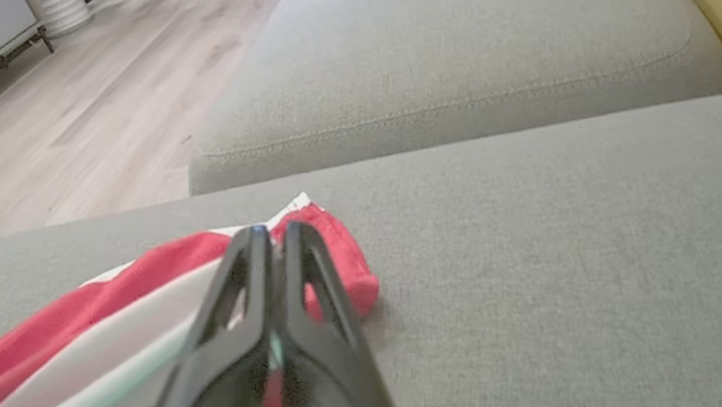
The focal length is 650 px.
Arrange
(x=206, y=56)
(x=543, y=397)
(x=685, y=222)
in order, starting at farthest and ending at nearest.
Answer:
(x=206, y=56)
(x=685, y=222)
(x=543, y=397)

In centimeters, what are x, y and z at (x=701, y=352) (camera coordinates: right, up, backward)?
(14.4, -6.3, -29.9)

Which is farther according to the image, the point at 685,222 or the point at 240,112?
the point at 240,112

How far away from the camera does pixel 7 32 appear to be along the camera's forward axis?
2.73 meters

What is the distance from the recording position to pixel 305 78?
0.75 meters

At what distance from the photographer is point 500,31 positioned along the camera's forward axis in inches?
27.15

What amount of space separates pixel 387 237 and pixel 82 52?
2.81 meters

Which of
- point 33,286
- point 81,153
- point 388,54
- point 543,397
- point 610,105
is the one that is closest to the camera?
point 543,397

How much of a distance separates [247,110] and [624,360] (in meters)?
0.54

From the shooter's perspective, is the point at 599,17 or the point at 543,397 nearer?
the point at 543,397

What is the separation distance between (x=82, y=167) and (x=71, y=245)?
127.2 centimetres

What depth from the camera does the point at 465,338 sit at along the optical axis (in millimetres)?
333

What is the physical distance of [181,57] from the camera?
2.26 metres

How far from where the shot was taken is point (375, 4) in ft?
2.79

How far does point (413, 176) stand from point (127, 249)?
232 mm

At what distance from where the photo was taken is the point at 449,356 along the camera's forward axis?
0.33 metres

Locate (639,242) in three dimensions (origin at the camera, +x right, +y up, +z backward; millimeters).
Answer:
(143, -20, -361)

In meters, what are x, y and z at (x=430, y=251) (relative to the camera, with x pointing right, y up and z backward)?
(0.040, -0.028, -0.396)

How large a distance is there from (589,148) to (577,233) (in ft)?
0.33

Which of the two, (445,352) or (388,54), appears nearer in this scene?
(445,352)

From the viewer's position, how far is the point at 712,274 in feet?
1.09

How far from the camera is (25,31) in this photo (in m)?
2.85

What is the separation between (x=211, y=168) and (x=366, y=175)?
0.930 feet
